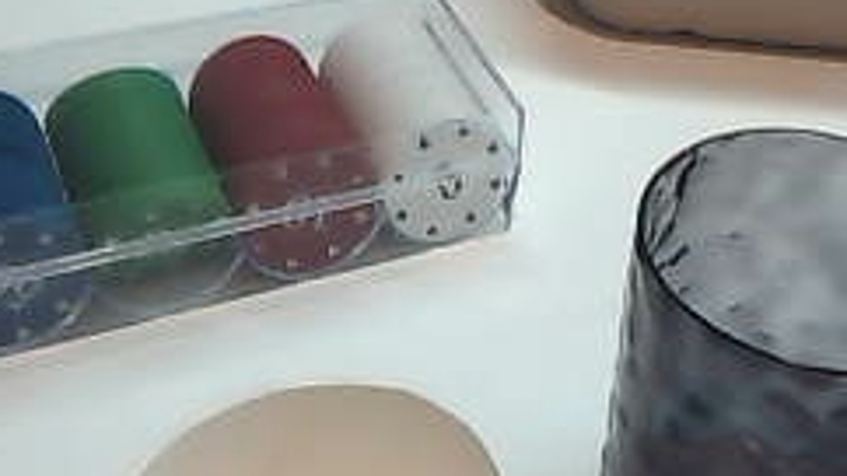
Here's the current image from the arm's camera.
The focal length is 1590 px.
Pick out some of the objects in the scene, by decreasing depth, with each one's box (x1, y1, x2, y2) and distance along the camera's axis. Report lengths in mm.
1. poker chip stack: [322, 14, 514, 245], 450 mm
2. poker chip stack: [189, 35, 382, 280], 436 mm
3. poker chip stack: [46, 66, 238, 304], 424 mm

